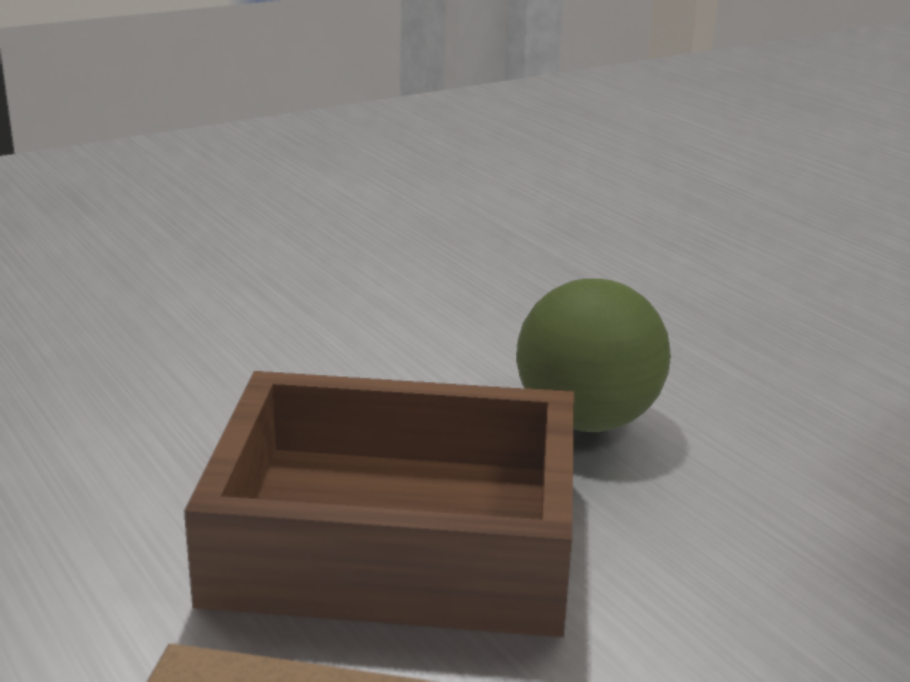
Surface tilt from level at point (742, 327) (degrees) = 0 deg
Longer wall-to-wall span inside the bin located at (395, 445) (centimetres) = 6.5 centimeters
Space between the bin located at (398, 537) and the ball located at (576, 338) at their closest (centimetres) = 0.9 centimeters
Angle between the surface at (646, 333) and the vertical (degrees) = 38 deg
